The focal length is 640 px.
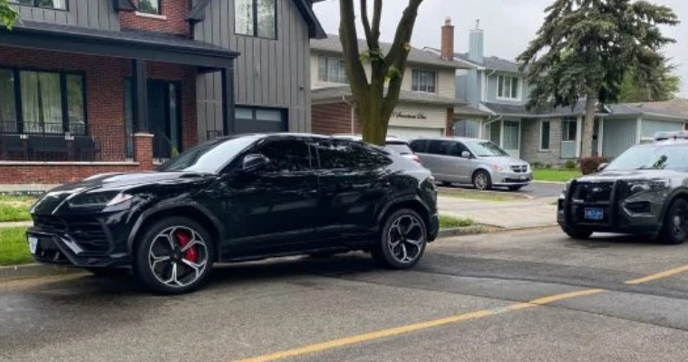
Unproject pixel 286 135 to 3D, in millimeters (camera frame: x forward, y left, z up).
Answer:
(7678, 673, 545)

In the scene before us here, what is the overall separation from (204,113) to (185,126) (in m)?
0.74

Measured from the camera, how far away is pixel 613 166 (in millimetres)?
10884

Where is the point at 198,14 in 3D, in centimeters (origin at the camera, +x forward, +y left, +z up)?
(2034, 456, 522)

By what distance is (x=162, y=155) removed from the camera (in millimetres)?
20612

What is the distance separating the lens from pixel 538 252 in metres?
9.38

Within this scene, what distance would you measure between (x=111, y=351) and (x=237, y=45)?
17.7m

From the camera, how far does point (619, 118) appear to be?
38.0m

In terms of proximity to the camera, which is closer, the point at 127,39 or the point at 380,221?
the point at 380,221

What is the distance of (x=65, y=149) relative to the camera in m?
17.7

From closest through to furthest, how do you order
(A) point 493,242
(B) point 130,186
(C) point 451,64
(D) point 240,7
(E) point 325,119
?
(B) point 130,186
(A) point 493,242
(D) point 240,7
(E) point 325,119
(C) point 451,64

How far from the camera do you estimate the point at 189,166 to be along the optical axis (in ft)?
24.1

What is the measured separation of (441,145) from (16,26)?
13068mm

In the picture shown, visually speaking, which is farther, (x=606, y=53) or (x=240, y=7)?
(x=606, y=53)

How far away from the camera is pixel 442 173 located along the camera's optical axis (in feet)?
71.6

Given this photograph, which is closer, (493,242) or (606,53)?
(493,242)

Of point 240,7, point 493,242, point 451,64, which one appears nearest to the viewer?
point 493,242

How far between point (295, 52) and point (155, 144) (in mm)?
5782

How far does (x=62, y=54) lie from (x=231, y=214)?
14044mm

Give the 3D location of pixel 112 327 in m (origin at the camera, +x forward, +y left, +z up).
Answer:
(5.44, 1.88, -1.19)

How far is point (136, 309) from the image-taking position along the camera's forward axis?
237 inches

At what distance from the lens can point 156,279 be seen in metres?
6.44

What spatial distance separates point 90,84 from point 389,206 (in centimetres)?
1392
